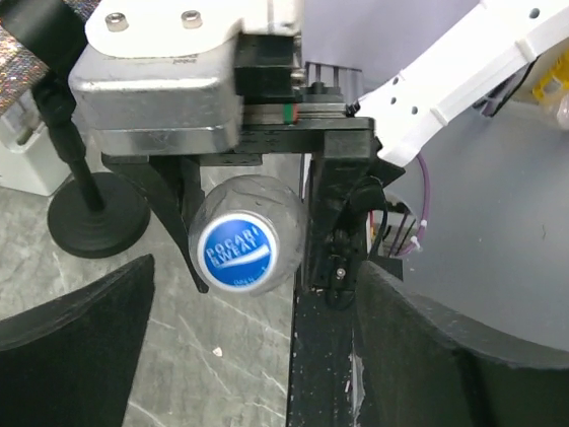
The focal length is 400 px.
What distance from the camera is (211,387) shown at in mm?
371

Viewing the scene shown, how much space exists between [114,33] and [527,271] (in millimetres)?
546

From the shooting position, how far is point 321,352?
1.326ft

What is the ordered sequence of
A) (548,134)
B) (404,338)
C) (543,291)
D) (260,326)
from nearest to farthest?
(404,338) → (260,326) → (543,291) → (548,134)

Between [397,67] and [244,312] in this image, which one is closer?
[244,312]

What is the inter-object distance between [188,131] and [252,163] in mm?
135

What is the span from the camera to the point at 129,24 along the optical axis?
0.10m

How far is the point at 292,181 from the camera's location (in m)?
0.52

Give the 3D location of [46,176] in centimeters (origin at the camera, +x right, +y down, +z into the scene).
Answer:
(-26.6, -4.1, 43.2)

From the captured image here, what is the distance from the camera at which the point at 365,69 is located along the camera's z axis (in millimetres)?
664

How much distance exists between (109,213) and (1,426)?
0.40 m

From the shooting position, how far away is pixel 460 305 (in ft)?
1.51

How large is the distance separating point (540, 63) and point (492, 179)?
245mm

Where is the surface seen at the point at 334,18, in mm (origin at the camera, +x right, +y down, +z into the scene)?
(73, -289, 594)

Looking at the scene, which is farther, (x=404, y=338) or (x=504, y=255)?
(x=504, y=255)

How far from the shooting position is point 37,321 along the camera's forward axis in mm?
84

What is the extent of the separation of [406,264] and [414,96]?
0.21 metres

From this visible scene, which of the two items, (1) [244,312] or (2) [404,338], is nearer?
(2) [404,338]

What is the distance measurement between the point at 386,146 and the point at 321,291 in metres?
0.18

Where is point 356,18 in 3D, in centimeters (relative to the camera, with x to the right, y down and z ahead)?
(10.6, -28.8, 59.3)

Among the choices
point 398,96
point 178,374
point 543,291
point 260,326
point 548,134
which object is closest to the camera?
point 398,96

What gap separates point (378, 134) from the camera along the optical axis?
0.36 m

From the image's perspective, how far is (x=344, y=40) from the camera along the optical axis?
62.2 cm
